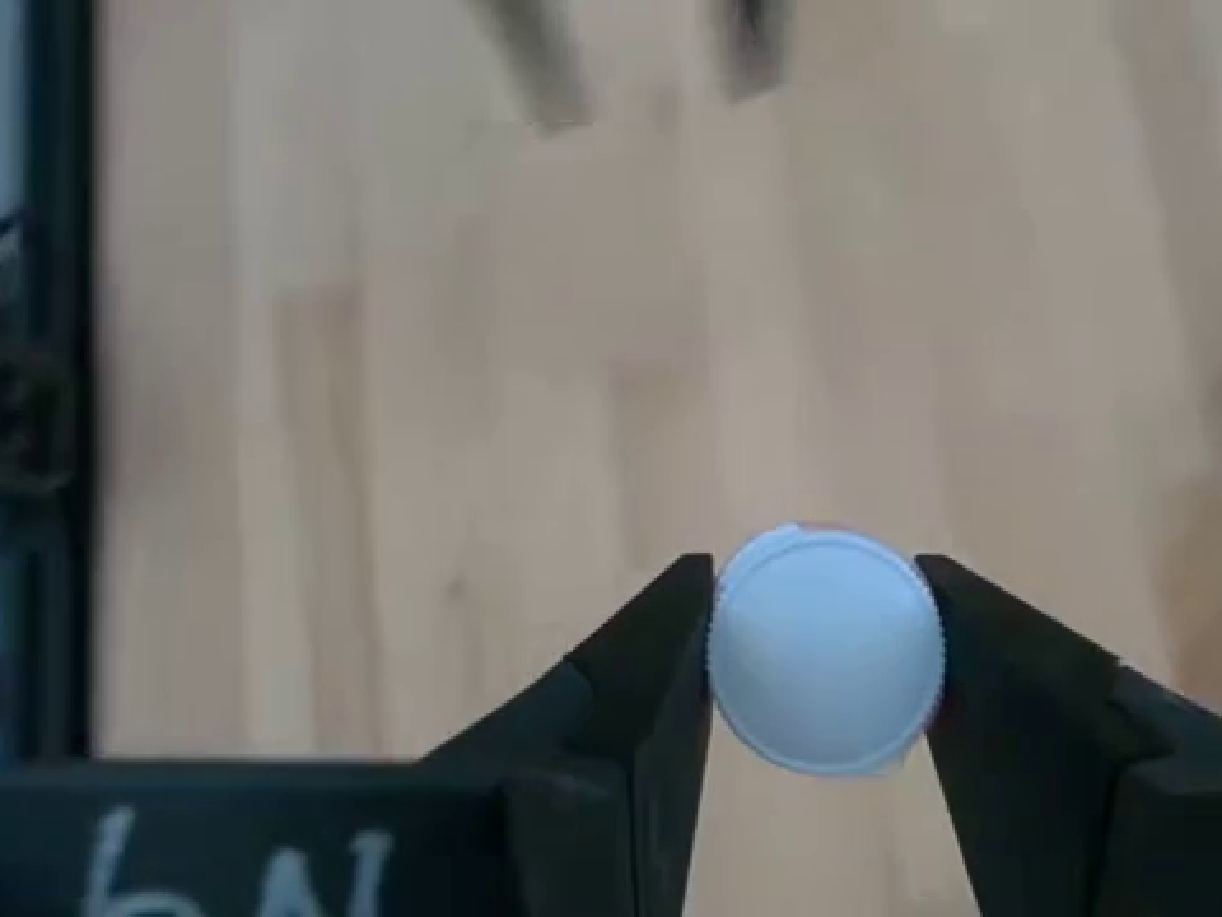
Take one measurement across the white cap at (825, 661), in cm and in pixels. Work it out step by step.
Real size: about 2.8 cm
Edge pixels: (813, 774), (840, 531)
Size in pixels = sqrt((840 - 813)^2 + (774 - 531)^2) = 244 px
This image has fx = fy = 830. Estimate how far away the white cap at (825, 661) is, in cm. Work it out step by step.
Distance = focal length * real size / size in pixels = 830 * 2.8 / 244 = 9.5 cm
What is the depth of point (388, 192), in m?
0.35
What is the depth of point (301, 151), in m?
0.34
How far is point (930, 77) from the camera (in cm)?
41.0
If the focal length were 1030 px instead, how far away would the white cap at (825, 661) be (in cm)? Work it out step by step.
Distance = focal length * real size / size in pixels = 1030 * 2.8 / 244 = 11.8 cm
